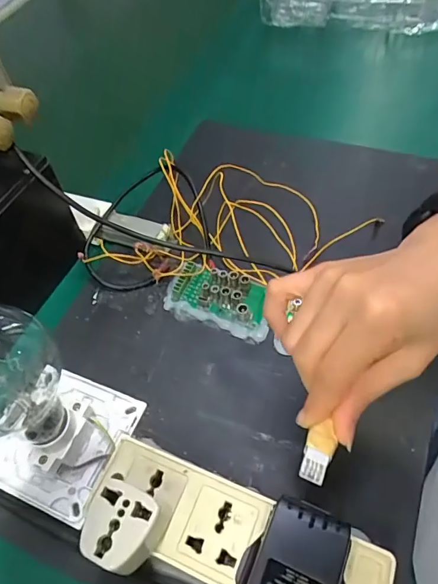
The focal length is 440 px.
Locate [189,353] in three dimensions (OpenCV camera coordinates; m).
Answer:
(-0.023, 0.049, 0.344)

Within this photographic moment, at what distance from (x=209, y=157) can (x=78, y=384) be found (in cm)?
29.4

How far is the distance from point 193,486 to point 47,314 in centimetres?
19.5

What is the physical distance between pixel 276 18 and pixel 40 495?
63.5cm

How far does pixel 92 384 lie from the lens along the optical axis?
1.079 feet

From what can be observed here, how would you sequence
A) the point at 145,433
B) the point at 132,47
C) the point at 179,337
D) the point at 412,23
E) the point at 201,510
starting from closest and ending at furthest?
1. the point at 201,510
2. the point at 145,433
3. the point at 179,337
4. the point at 412,23
5. the point at 132,47

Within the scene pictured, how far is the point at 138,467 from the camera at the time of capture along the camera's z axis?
10.53 inches

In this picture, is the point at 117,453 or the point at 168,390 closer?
the point at 117,453

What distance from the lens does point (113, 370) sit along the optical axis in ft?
1.105

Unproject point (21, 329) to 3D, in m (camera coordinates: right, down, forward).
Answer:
(-0.103, 0.019, 0.227)

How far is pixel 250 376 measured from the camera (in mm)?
328

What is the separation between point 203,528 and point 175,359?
12.7 centimetres

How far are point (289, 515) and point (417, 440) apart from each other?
0.138 meters

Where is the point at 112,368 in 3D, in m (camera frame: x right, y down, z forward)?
(-0.082, 0.059, 0.338)

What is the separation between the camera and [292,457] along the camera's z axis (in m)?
0.293

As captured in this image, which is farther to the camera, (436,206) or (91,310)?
(91,310)

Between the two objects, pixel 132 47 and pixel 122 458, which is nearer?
pixel 122 458

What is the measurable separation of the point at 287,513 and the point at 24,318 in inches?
6.41

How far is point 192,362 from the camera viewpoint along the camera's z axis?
1.112ft

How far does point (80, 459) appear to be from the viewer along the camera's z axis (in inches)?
11.83

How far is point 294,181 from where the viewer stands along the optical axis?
50.1 centimetres

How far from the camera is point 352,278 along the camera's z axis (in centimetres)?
21.1

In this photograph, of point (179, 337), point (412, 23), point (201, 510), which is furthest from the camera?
point (412, 23)
